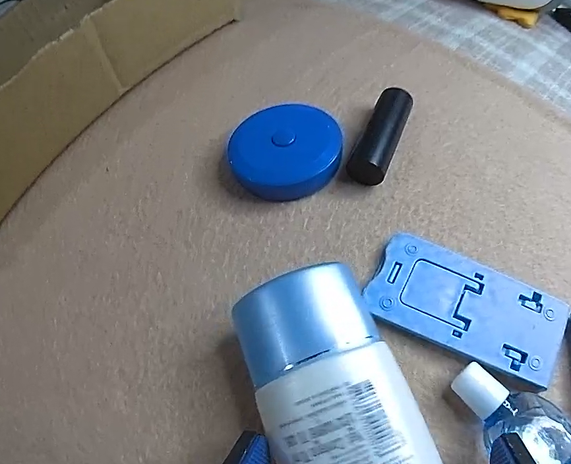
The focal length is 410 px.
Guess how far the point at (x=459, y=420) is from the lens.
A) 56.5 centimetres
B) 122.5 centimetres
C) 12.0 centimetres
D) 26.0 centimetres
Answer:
C
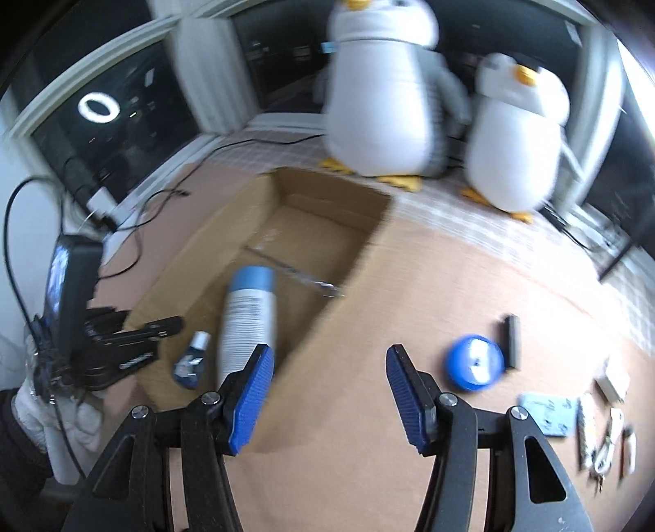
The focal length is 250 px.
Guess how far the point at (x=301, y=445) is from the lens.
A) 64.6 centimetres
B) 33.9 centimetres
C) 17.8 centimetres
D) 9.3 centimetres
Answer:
C
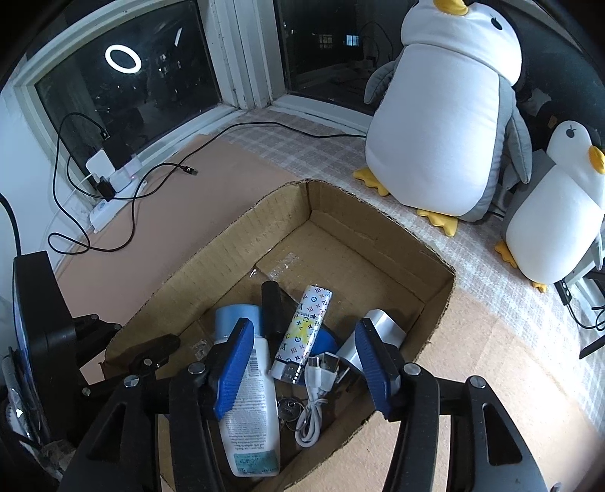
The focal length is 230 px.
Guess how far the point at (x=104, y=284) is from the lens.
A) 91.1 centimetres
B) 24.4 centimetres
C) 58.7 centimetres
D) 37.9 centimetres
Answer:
B
